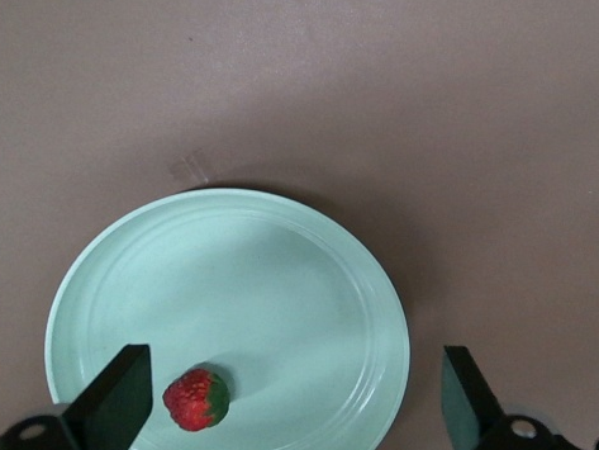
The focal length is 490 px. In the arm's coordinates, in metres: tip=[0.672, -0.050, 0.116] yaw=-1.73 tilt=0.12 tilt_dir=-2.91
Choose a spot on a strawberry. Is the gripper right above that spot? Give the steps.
Strawberry: at (196, 398)
Spot straight below the gripper: (301, 240)
Gap right in the image: about -0.060 m
Gap up in the image: about -0.082 m
Image right, in the arm's axes = (cos(yaw), sin(yaw)) = (cos(-1.73), sin(-1.73)) = (-0.159, -0.987)
Image up, in the arm's axes = (-sin(yaw), cos(yaw)) = (0.987, -0.159)
Move = gap right * image right + gap up * image up = -0.060 * (-0.159, -0.987) + (-0.082) * (0.987, -0.159) = (-0.071, 0.072) m
New position = tip + move = (0.672, -0.050) + (-0.071, 0.072) = (0.601, 0.022) m
Distance to move = sqrt((-0.071)^2 + 0.072^2) = 0.101 m
Lined up (within 0.02 m)? 0.101 >= 0.02, so no
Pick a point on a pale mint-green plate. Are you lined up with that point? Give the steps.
Pale mint-green plate: at (242, 282)
Spot straight below the gripper: (301, 240)
Gap right in the image: about -0.035 m
Gap up in the image: about -0.025 m
Image right, in the arm's axes = (cos(yaw), sin(yaw)) = (cos(-1.73), sin(-1.73)) = (-0.159, -0.987)
Image up, in the arm's axes = (-sin(yaw), cos(yaw)) = (0.987, -0.159)
Move = gap right * image right + gap up * image up = -0.035 * (-0.159, -0.987) + (-0.025) * (0.987, -0.159) = (-0.019, 0.039) m
New position = tip + move = (0.672, -0.050) + (-0.019, 0.039) = (0.653, -0.011) m
Distance to move = sqrt((-0.019)^2 + 0.039^2) = 0.043 m
Lined up (within 0.02 m)? 0.043 >= 0.02, so no
